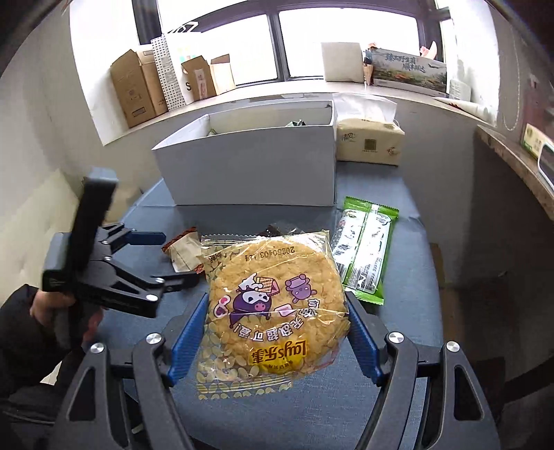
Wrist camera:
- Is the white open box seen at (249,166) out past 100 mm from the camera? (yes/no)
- Yes
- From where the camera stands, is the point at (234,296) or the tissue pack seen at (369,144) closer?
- The point at (234,296)
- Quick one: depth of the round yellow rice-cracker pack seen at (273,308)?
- About 102 mm
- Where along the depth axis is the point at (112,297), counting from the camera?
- About 131 mm
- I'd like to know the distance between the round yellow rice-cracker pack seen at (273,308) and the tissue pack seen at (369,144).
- About 375 mm
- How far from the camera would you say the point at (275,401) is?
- About 140 mm
